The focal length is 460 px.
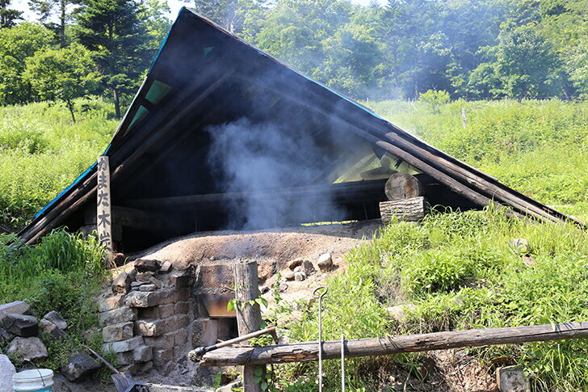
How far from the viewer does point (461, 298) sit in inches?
166

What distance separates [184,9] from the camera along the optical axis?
6.19m

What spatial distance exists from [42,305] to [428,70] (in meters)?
40.2

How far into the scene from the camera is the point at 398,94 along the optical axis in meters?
39.5

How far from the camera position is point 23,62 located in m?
28.0

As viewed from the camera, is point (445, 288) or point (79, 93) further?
point (79, 93)

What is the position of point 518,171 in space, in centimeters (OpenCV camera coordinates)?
(608, -66, 1235)

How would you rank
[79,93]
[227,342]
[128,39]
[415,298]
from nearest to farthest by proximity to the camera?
[227,342]
[415,298]
[79,93]
[128,39]

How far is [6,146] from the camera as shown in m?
15.2

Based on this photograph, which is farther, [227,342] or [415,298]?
[415,298]

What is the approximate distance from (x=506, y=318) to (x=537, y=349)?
44cm

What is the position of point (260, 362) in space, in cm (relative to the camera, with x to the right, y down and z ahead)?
(-27, 134, 367)

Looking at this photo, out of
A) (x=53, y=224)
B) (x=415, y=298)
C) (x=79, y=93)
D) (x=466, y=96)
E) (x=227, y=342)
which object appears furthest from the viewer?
(x=466, y=96)

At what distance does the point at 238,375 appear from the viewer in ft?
14.8

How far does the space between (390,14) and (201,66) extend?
137 feet

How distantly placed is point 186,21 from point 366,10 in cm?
4962

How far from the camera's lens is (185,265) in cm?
629

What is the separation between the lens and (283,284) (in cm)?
557

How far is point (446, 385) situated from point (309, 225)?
4.01 metres

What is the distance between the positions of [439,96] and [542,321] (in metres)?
24.3

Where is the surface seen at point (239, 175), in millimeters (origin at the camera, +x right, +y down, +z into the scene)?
(-1010, -374, 8461)

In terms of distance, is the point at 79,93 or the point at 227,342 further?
the point at 79,93

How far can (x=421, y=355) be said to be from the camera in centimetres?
400
